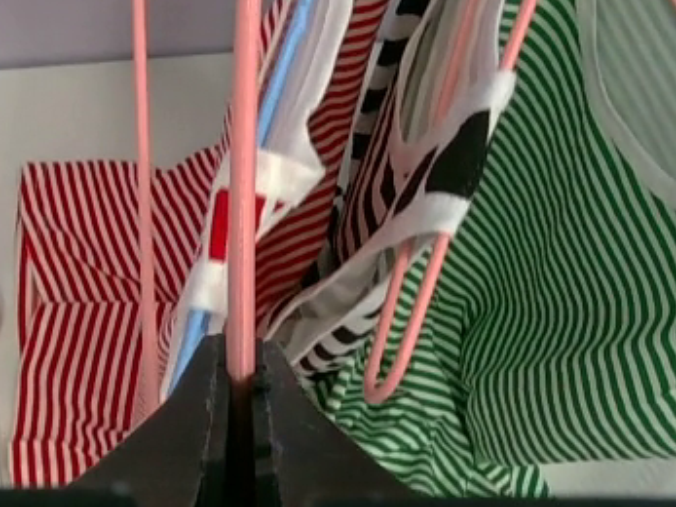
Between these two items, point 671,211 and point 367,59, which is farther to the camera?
point 367,59

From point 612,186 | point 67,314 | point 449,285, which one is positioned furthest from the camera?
point 449,285

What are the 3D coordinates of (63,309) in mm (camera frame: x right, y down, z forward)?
(-199, 40, 532)

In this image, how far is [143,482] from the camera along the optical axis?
76 mm

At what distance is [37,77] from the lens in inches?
24.16

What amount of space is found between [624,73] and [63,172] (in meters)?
0.398

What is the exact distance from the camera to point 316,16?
247mm

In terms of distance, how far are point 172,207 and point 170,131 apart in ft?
0.284

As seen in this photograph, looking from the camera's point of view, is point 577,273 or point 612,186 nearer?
point 612,186

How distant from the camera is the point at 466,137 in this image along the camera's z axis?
9.56 inches

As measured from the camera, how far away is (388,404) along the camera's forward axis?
0.548 metres

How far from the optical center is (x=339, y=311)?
13.06 inches

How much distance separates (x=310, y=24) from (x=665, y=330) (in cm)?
26.5

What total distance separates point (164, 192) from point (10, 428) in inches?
8.20

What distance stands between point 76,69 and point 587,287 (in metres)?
0.441

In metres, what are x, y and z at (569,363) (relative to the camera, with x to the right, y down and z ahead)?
(0.135, 0.065, 0.463)

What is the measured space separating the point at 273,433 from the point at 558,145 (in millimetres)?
415

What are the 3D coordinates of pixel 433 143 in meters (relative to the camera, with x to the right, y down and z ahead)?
(0.033, -0.039, 0.274)

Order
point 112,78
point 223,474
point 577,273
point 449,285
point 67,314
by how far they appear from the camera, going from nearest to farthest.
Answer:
point 223,474 → point 577,273 → point 67,314 → point 449,285 → point 112,78

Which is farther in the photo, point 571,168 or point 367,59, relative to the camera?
point 367,59

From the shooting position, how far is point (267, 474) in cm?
8.1

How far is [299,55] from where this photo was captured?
0.242 m

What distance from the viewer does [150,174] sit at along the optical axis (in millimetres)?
586
